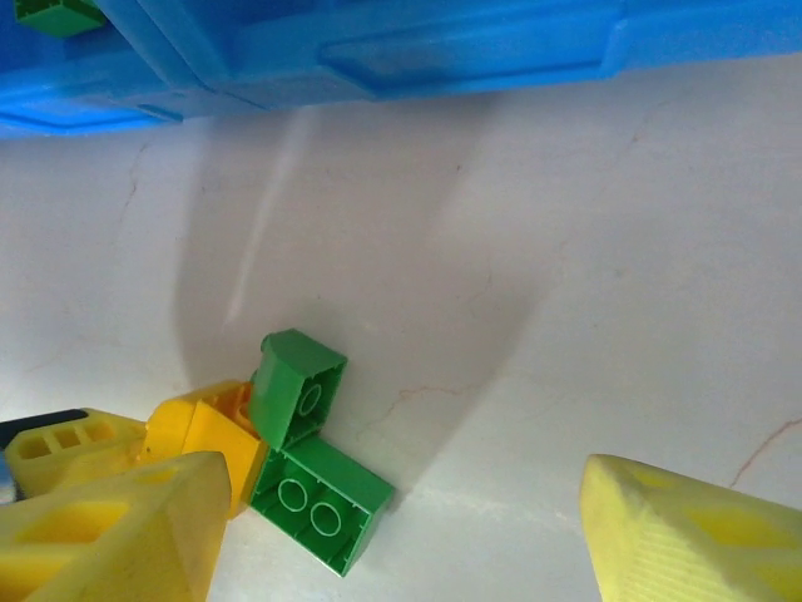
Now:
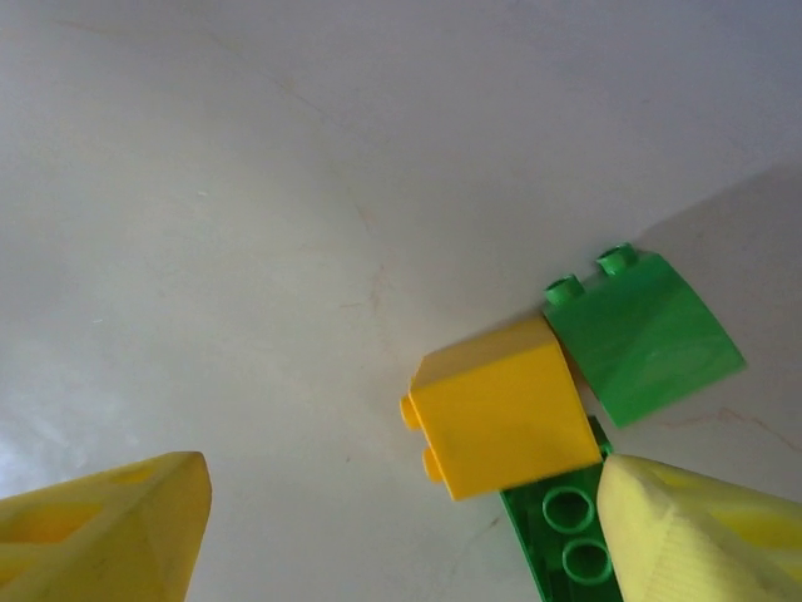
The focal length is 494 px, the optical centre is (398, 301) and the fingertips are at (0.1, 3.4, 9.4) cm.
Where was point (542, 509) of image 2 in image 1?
[278, 494]
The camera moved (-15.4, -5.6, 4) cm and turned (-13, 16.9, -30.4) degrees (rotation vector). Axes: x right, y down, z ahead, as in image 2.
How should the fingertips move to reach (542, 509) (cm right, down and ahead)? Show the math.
Same point in image 1: (278, 494)
Lens distortion: small
With the camera's turn undone = (278, 494) rotated by (13, -16.9, 30.4) degrees = (59, 262)
Shift in x = 59 - 542 = -483 px
Pixels from centre = 59 - 398 = -339 px
Depth = (focal length * move right - pixels from centre * move ahead) / shift = (494 * (-15.4) - (-339) * 4) / (-483) = (-7607.6 - (-1356)) / (-483) = -6251.6 / (-483) = 12.9 cm
Right of the camera = (x - centre x) * depth / focal length = (542 - 398) * 12.9 / 494 = 3.8 cm
Down from the camera = (y - centre y) * depth / focal length = (509 - 301) * 12.9 / 494 = 5.4 cm
From the fingertips = (right, down, depth) - fingertips = (3.8, 5.4, 12.9) - (0.1, 3.4, 9.4) = (3.7, 2.0, 3.5) cm
Is that point where the fingertips would close? no
